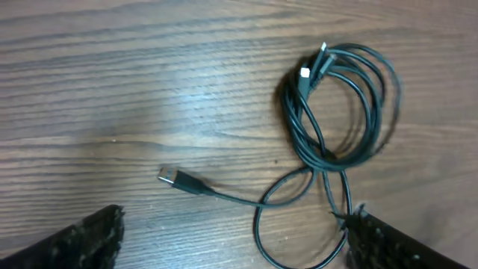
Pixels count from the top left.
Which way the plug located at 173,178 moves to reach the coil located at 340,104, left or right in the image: right.
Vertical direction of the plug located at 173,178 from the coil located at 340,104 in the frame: down
